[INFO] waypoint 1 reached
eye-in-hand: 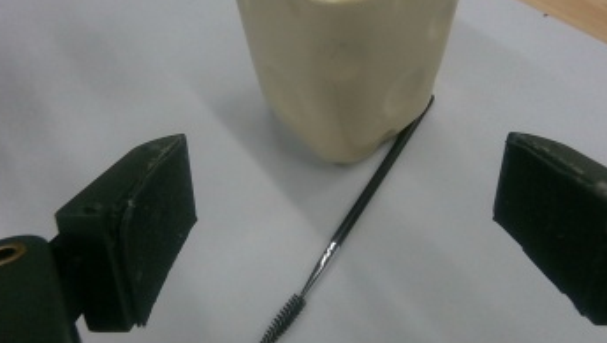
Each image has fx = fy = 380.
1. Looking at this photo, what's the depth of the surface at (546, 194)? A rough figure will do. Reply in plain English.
The surface at (546, 194) appears at a camera distance of 8 cm.
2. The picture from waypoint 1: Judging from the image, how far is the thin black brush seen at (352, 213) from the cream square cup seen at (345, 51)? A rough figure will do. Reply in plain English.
Straight-line distance, the thin black brush seen at (352, 213) to the cream square cup seen at (345, 51): 9 cm.
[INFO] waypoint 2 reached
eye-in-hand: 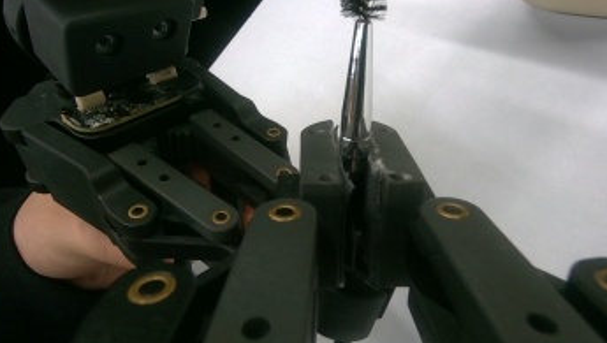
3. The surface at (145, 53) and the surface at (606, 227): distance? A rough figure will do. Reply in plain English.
The distance from the surface at (145, 53) to the surface at (606, 227) is 18 cm.
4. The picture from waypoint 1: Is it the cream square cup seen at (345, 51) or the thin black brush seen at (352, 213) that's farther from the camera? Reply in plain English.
Of the cream square cup seen at (345, 51) and the thin black brush seen at (352, 213), the one with the larger depth is the thin black brush.
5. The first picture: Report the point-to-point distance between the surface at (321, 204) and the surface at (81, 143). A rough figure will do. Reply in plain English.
In the real scene, the surface at (321, 204) and the surface at (81, 143) are separated by 16 cm, point to point.
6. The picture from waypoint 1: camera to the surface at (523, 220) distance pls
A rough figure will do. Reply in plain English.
The surface at (523, 220) appears at a camera distance of 9 cm.
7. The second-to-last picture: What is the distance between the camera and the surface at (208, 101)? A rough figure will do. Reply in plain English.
The surface at (208, 101) appears at a camera distance of 25 cm.
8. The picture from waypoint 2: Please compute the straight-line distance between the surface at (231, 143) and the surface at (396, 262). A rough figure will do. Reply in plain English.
The Euclidean distance from the surface at (231, 143) to the surface at (396, 262) measures 7 cm.
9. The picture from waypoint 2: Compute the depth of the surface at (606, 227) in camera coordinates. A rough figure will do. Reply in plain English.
From where the picture was taken, the surface at (606, 227) is about 14 cm away.
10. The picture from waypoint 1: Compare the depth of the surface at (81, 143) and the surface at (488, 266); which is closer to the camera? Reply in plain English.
Between the surface at (81, 143) and the surface at (488, 266), the one that comes first in depth is the surface at (488, 266).
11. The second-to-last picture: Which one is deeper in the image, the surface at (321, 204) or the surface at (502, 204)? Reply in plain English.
Of the surface at (502, 204) and the surface at (321, 204), the one sitting further away is the surface at (321, 204).
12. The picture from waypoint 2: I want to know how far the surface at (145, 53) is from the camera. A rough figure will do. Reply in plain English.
The surface at (145, 53) has a depth from the camera of 13 cm.
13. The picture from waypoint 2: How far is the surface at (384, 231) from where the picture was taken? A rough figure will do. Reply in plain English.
Along the camera's viewing axis, the surface at (384, 231) is 8 cm out.
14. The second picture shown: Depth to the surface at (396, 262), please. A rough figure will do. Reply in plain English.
The surface at (396, 262) appears at a camera distance of 8 cm.
